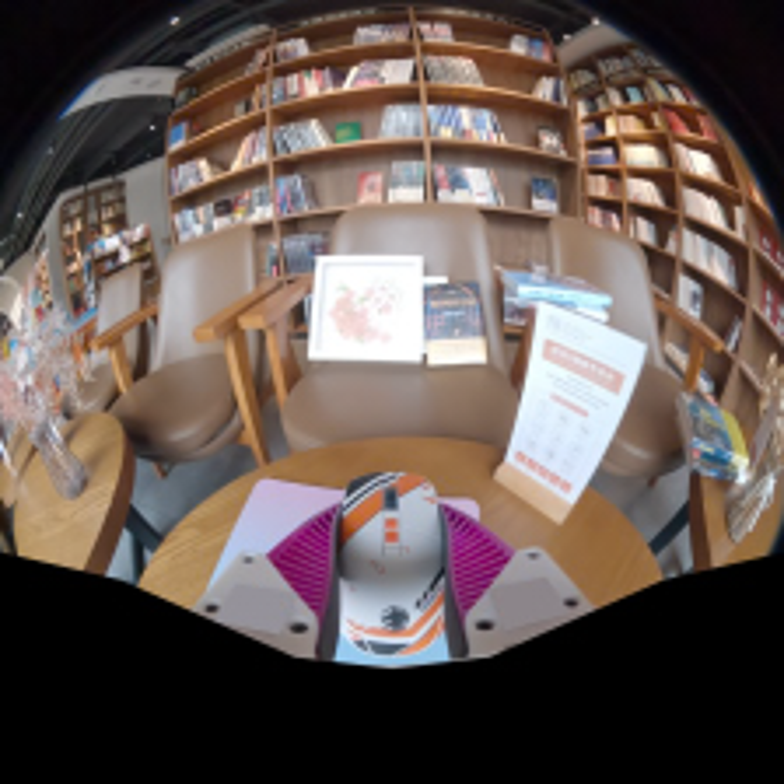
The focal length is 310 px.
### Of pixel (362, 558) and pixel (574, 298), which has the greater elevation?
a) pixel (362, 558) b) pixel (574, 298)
a

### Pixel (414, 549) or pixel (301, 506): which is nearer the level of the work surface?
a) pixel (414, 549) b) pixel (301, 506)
b

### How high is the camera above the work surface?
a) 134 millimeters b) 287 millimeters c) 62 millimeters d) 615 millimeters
b

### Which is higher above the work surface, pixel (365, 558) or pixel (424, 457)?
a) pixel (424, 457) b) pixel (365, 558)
b

